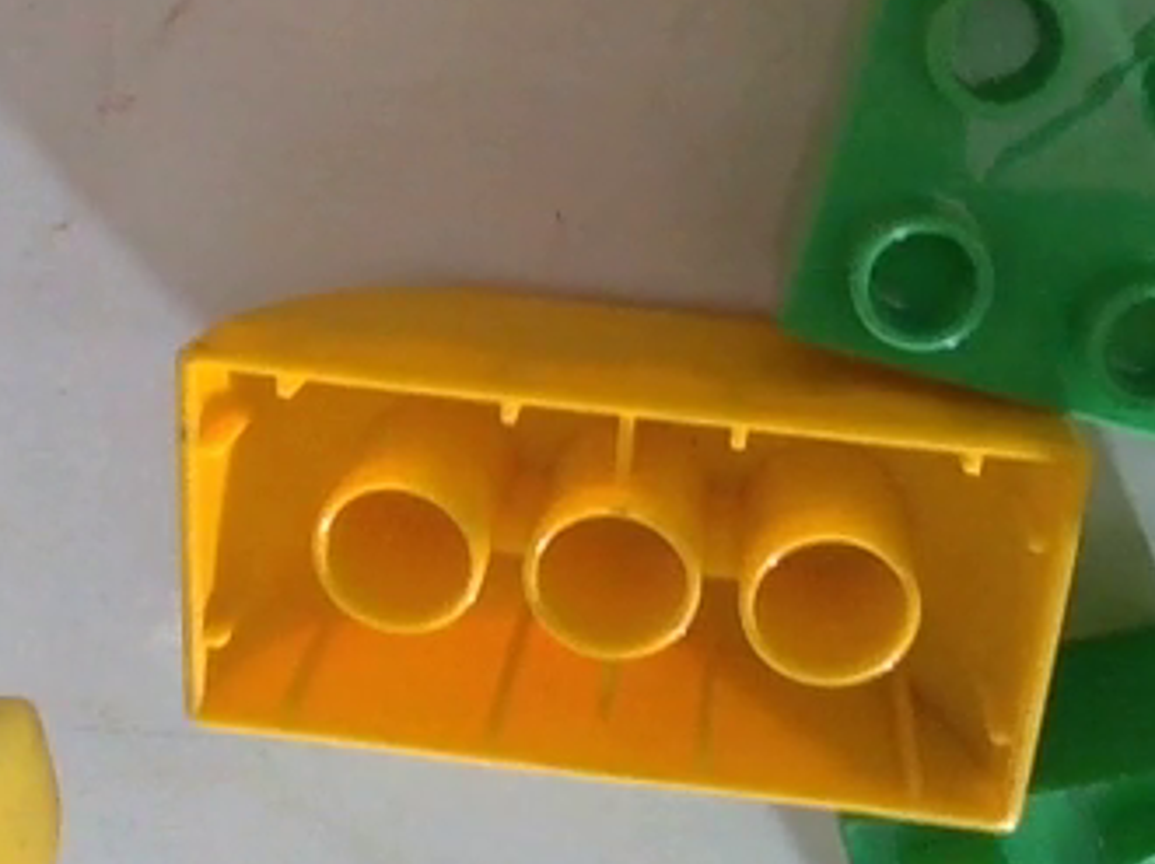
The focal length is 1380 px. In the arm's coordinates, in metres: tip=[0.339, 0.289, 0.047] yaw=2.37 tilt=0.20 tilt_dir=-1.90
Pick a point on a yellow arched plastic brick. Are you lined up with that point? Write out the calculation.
Yellow arched plastic brick: at (635, 543)
Spot straight below the gripper: (653, 694)
Gap right in the picture ~ -0.002 m
Gap up in the picture ~ 0.011 m
Picture right, in the arm's axes = (cos(yaw), sin(yaw)) = (cos(2.37), sin(2.37)) = (-0.717, 0.697)
Picture up, in the arm's axes = (-sin(yaw), cos(yaw)) = (-0.697, -0.717)
Move = gap right * picture right + gap up * picture up = -0.002 * (-0.717, 0.697) + 0.011 * (-0.697, -0.717) = (-0.006, -0.009) m
Goal = tip + move = (0.339, 0.289) + (-0.006, -0.009) = (0.333, 0.280) m
Distance to move = sqrt((-0.006)**2 + (-0.009)**2) = 0.011 m
Lined up (within 0.02 m)? 0.011 < 0.02, so yes
